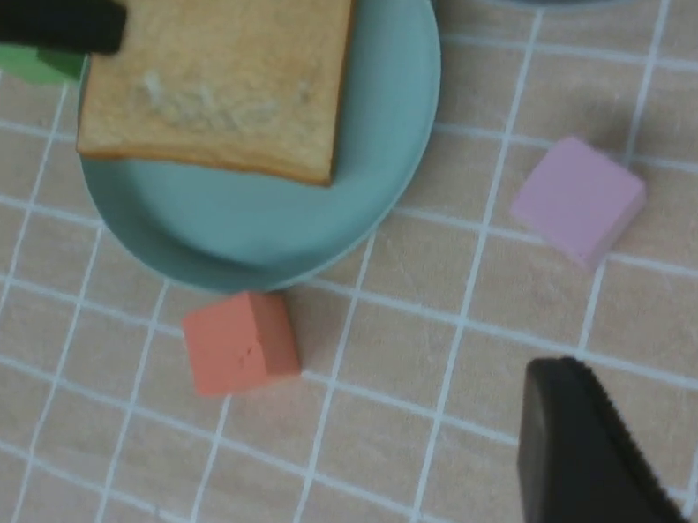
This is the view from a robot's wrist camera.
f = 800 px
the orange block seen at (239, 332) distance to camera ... 334 mm.
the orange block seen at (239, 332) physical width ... 46 mm.
